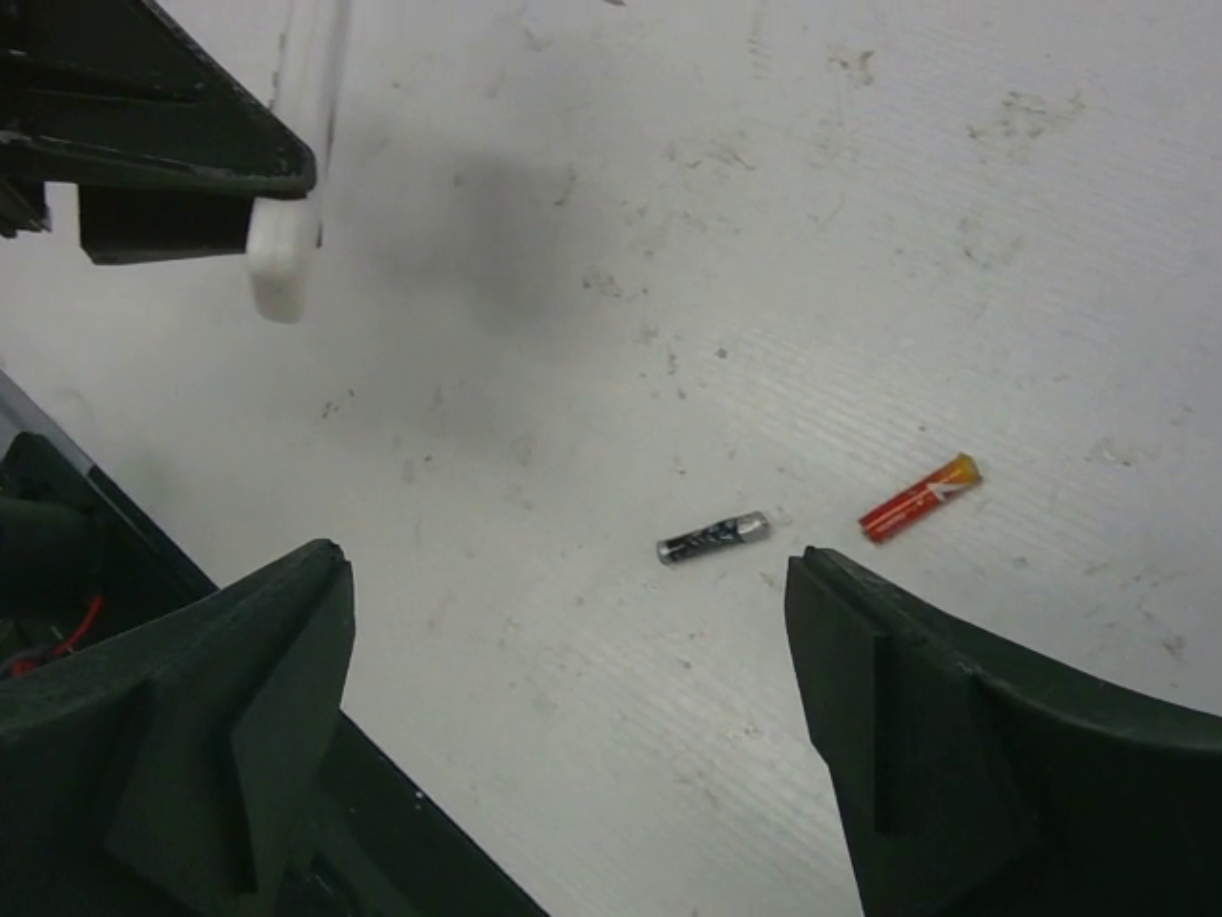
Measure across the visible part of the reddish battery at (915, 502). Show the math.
Actual size ≈ 4.4 cm
Opposite edges: (865, 534), (976, 464)
Size in pixels = sqrt((976 - 865)^2 + (534 - 464)^2) = 131 px
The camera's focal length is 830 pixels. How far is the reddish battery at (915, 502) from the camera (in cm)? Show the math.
Distance from the camera = focal length * actual size / size in pixels = 830 * 4.4 / 131 = 27.9 cm
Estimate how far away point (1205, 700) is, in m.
0.25
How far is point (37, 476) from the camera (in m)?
0.49
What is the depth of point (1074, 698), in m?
0.08
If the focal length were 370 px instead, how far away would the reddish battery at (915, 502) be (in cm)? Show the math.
Distance from the camera = focal length * actual size / size in pixels = 370 * 4.4 / 131 = 12.4 cm
